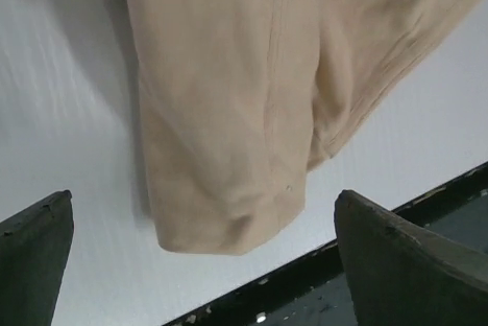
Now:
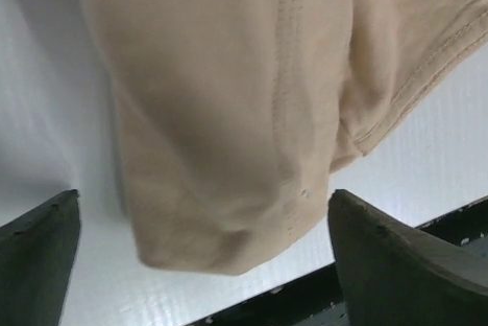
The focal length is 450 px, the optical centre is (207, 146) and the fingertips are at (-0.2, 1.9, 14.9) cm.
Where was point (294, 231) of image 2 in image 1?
[283, 218]
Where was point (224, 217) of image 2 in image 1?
[230, 207]
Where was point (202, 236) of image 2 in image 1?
[213, 223]
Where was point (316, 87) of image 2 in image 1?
[295, 101]
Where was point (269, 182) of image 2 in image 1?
[263, 177]
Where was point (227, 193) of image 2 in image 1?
[232, 187]
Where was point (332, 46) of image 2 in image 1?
[306, 69]
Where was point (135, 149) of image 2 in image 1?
[157, 154]
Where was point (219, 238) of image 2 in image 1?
[226, 224]
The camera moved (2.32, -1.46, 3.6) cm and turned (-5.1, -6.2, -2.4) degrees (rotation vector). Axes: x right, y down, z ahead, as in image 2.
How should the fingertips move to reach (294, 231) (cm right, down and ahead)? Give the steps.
In image 1: (283, 218)
Lens distortion: small
With the camera's turn undone = (283, 218) rotated by (5.1, 6.2, 2.4) degrees = (331, 183)
Parallax in y = 183 - 231 = -48 px
Pixels from centre = 183 - 146 = 37 px
Depth = (focal length * move down - pixels from centre * move ahead) / parallax = (450 * (-1.46) - 37 * 3.6) / (-48) = (-657 - 133.2) / (-48) = -790.2 / (-48) = 16.5 cm
Right of the camera = (x - centre x) * depth / focal length = (294 - 207) * 16.5 / 450 = 3.2 cm
Down from the camera = (y - centre y) * depth / focal length = (231 - 146) * 16.5 / 450 = 3.1 cm
From the fingertips = (right, down, depth) - fingertips = (3.2, 3.1, 16.5) - (-0.2, 1.9, 14.9) = (3.4, 1.2, 1.6) cm
Would closing now pinch that exact spot? no
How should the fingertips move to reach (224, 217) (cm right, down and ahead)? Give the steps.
In image 1: (230, 207)
Lens distortion: small
With the camera's turn undone = (230, 207) rotated by (5.1, 6.2, 2.4) degrees = (277, 169)
Parallax in x = 277 - 224 = 53 px
Pixels from centre = 277 - 207 = 70 px
Depth = (focal length * move right - pixels from centre * move ahead) / parallax = (450 * 2.32 - 70 * 3.6) / 53 = (1044 - 252) / 53 = 792 / 53 = 14.9 cm
Right of the camera = (x - centre x) * depth / focal length = (224 - 207) * 14.9 / 450 = 0.6 cm
Down from the camera = (y - centre y) * depth / focal length = (217 - 146) * 14.9 / 450 = 2.4 cm
From the fingertips = (right, down, depth) - fingertips = (0.6, 2.4, 14.9) - (-0.2, 1.9, 14.9) = (0.8, 0.5, 0.0) cm
Would closing now pinch that exact spot? yes
